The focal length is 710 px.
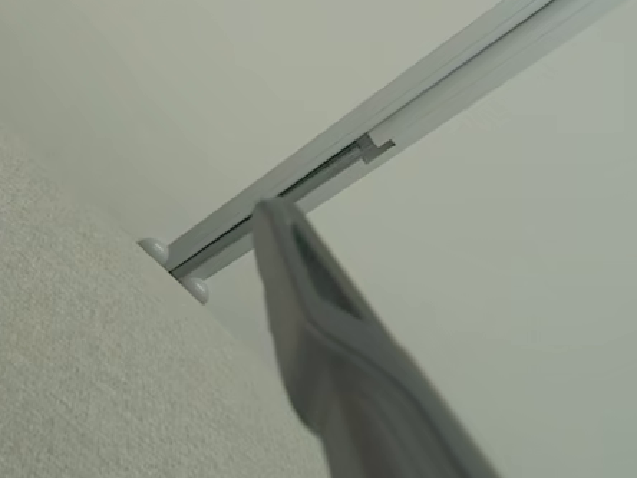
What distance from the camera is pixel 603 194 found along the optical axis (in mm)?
809

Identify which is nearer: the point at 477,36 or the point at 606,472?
the point at 477,36

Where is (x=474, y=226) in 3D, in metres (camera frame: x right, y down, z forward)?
(0.160, -0.015, 0.812)

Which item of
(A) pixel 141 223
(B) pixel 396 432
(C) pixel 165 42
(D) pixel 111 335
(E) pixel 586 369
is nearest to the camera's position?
(B) pixel 396 432

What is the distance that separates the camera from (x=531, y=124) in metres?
0.755

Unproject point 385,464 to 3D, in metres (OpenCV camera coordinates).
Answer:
(0.006, 0.021, 0.071)

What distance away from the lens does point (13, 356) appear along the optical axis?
0.277m

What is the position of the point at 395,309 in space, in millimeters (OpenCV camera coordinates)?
(83, 80, 862)

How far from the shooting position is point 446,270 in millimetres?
839

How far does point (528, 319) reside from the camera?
88.7cm

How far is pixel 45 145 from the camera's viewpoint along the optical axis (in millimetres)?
689

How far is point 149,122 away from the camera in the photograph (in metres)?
0.695

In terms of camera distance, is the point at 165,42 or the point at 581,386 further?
the point at 581,386

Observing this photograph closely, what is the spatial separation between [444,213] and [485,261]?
8.1 centimetres

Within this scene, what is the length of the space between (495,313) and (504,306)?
13mm

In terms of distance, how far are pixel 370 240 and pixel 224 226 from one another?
0.159 m

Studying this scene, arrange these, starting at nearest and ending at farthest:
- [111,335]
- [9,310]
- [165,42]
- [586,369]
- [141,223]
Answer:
1. [9,310]
2. [111,335]
3. [165,42]
4. [141,223]
5. [586,369]

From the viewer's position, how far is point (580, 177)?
2.607ft

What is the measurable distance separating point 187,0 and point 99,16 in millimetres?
85

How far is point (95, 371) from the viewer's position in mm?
322

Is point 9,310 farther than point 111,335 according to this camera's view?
No

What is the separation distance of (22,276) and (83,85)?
401 millimetres

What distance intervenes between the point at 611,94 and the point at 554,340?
301mm
